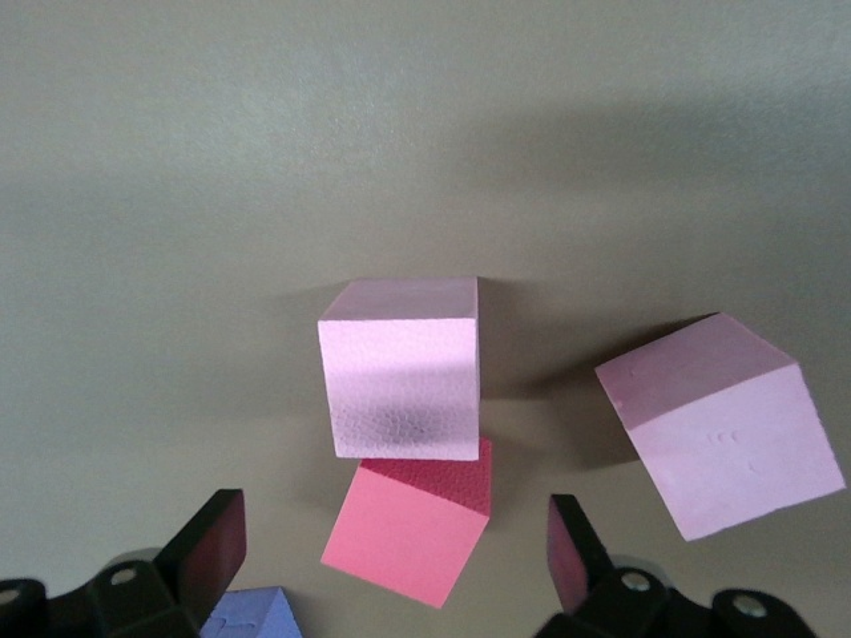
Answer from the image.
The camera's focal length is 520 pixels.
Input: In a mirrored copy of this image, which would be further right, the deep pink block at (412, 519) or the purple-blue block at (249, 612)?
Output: the purple-blue block
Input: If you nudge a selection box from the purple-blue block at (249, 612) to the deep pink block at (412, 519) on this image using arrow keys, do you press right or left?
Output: right
